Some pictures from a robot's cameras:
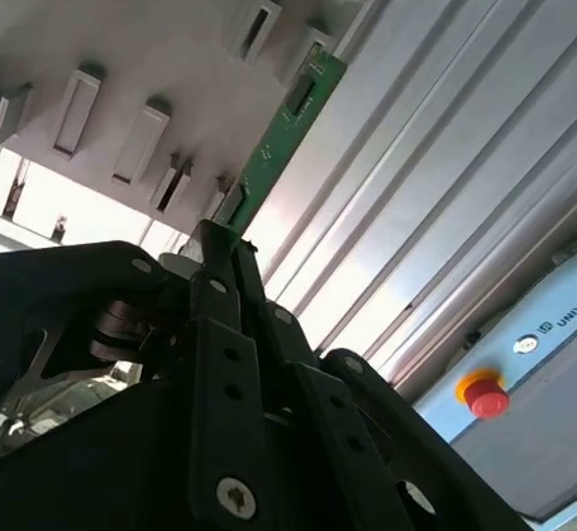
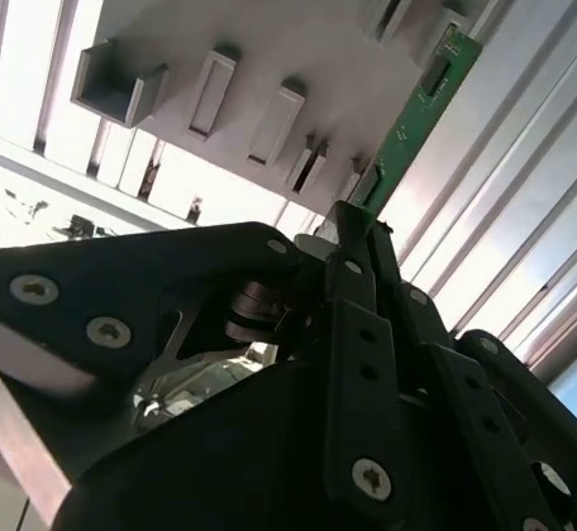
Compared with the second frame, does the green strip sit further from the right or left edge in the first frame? Right
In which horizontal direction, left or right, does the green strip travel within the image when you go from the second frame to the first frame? Left
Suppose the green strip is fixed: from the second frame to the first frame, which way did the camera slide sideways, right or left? Right
